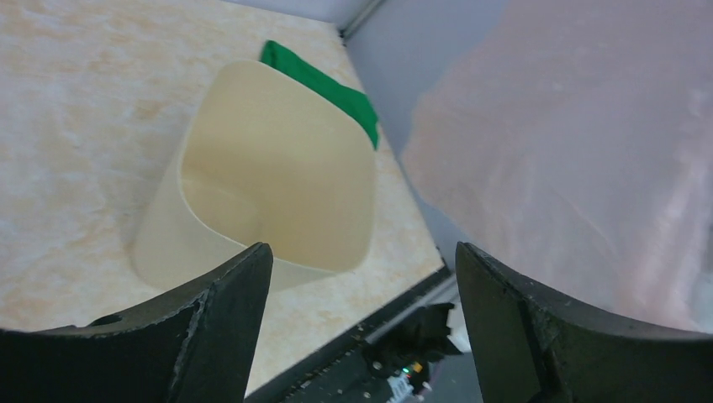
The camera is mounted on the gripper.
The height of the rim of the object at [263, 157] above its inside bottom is 26.5 centimetres.
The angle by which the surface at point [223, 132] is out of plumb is 2°.
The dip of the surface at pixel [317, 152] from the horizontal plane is 88°.
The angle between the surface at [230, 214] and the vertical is 89°.
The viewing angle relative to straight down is 46°.
